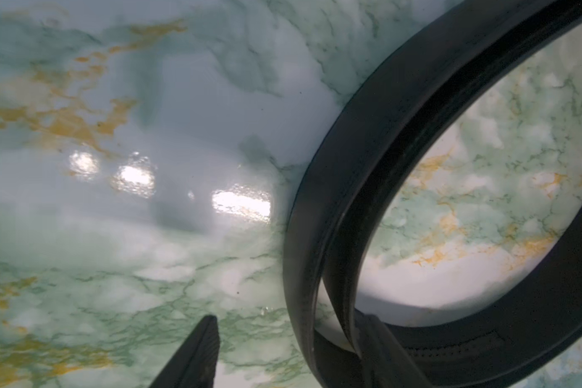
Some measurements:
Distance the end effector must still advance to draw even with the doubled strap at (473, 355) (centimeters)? 5.1 cm.
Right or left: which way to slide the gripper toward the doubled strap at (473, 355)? Going by the photo, right.
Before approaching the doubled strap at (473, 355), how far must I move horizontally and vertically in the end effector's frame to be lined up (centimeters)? It's 12.4 cm right and 9.4 cm down.
